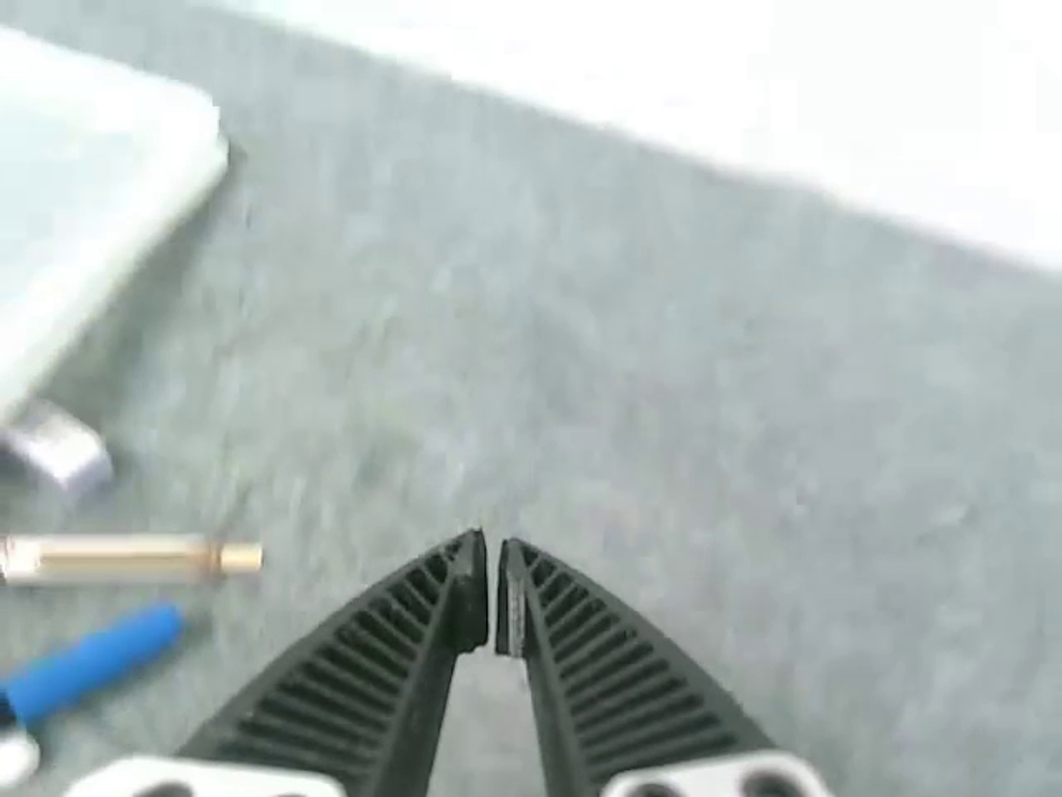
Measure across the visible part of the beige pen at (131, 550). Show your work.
Physical size ≈ 1.5 cm
Edge pixels: (131, 533), (131, 583)
Size in pixels = 583 − 533 = 50 px
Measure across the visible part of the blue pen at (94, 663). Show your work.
Physical size ≈ 1.4 cm
Edge pixels: (83, 640), (106, 686)
Size in pixels = √((106 − 83)² + (686 − 640)²) = 51 px
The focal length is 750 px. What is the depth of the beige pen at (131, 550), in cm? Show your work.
Depth = focal length × physical size / size in pixels = 750 × 1.5 / 50 = 22.5 cm
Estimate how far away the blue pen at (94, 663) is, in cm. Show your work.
Depth = focal length × physical size / size in pixels = 750 × 1.4 / 51 = 20.6 cm
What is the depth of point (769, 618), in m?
0.25
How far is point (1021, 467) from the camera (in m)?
0.32
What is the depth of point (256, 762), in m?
0.08
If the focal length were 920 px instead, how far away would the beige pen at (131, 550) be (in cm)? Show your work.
Depth = focal length × physical size / size in pixels = 920 × 1.5 / 50 = 27.6 cm
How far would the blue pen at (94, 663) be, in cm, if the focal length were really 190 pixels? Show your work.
Depth = focal length × physical size / size in pixels = 190 × 1.4 / 51 = 5.2 cm
